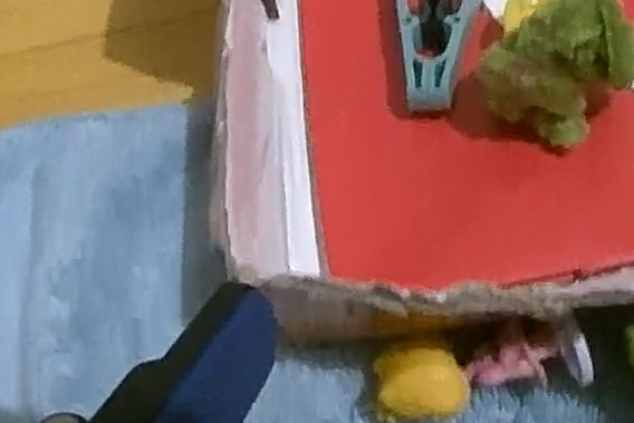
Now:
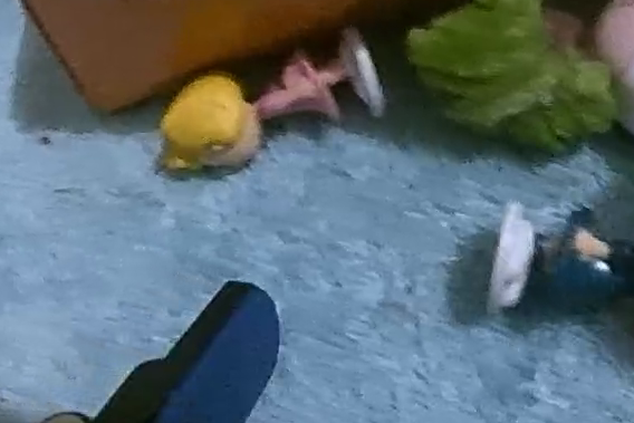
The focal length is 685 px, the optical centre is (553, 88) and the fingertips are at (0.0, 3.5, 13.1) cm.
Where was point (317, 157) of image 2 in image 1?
[522, 414]
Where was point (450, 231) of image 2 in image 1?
out of view
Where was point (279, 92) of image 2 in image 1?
[495, 367]
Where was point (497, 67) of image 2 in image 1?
out of view
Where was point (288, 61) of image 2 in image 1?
[503, 338]
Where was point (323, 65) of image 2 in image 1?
[537, 343]
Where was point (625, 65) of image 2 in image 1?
out of view
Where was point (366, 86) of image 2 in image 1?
[579, 366]
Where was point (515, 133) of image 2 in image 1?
out of view
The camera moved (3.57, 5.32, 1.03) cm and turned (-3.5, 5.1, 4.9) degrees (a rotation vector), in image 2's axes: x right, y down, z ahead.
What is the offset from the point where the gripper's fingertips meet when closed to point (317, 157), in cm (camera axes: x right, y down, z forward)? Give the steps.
Match in image 1: (522, 414)
Lens distortion: too large to triangulate
Estimated depth ≈ 13.9 cm
Right of the camera ≈ -5.0 cm
Down from the camera ≈ 1.5 cm
Offset = (right, down, depth) - fingertips = (-5.0, 1.5, 13.9) - (0.0, 3.5, 13.1) = (-5.0, -2.0, 0.8) cm
Between the fingers? maybe
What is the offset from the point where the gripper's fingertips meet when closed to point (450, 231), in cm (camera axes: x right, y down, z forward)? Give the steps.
Match in image 1: out of view, so can't triangulate
Estimated depth ≈ 13.2 cm
Right of the camera = (x - centre x) × depth / focal length = (450 - 553) × 13.2 / 685 = -2.0 cm
Down from the camera = (y - centre y) × depth / focal length = (231 - 88) × 13.2 / 685 = 2.8 cm
Offset = (right, down, depth) - fingertips = (-2.0, 2.8, 13.2) - (0.0, 3.5, 13.1) = (-2.0, -0.7, 0.1) cm
Between the fingers? maybe
